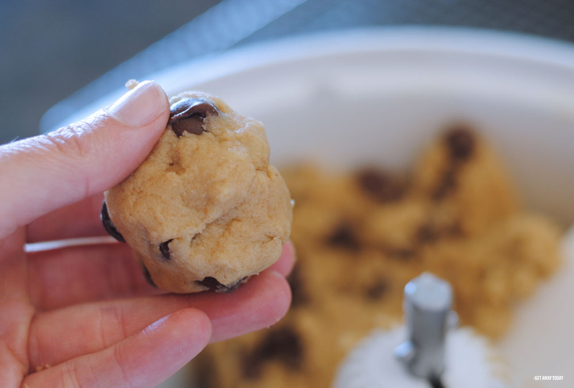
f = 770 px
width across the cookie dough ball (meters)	0.04
